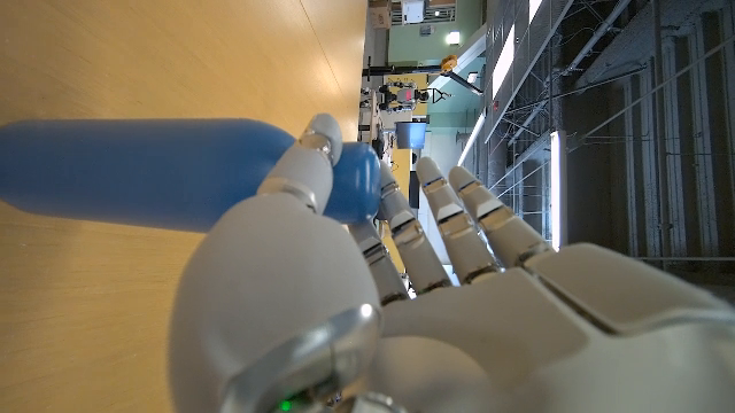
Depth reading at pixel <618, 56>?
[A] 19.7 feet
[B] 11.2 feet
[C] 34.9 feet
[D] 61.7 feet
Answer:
B
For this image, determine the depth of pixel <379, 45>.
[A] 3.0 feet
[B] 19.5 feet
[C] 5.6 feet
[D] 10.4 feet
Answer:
B
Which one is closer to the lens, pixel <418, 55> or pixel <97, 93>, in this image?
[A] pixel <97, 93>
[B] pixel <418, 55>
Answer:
A
